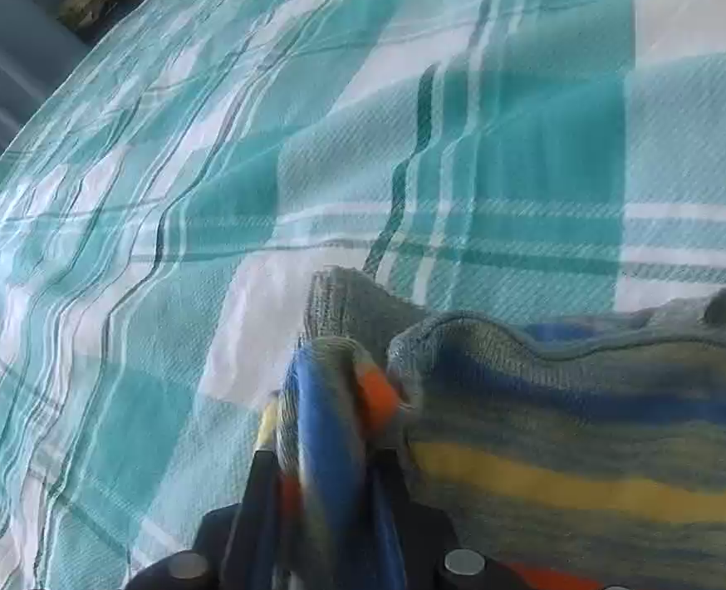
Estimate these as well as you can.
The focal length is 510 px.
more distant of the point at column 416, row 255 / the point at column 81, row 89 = The point at column 81, row 89
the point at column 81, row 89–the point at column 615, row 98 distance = 38.4 inches
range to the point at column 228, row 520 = 3.4 inches
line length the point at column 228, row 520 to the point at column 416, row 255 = 5.1 inches
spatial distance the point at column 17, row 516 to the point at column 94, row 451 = 4.4 inches
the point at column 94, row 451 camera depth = 9.8 inches
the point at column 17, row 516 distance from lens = 10.7 inches
